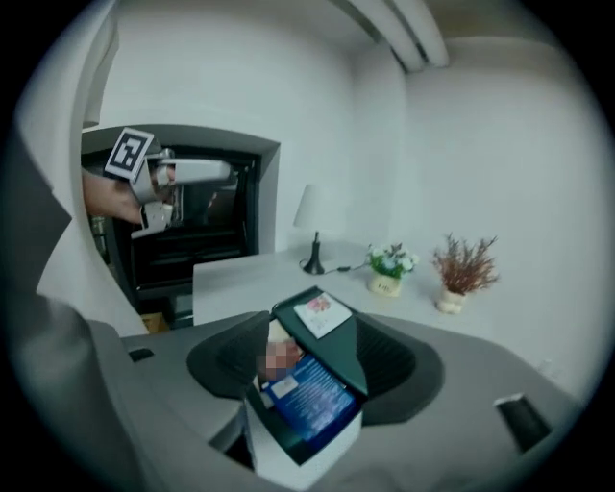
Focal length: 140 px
The camera is separated from the spot at [253, 112] by 52.8 cm.
The spot at [322, 124] is more remote from the camera than the spot at [373, 293] by 29.8 cm.
The scene depth at the spot at [317, 160] is 82.8 cm.
Measured from the camera, the spot at [290, 123] is 65.5 cm away.
The z-distance from the camera to the spot at [436, 193] is 66.2 cm.
The camera is separated from the spot at [414, 136] by 66.1 cm.
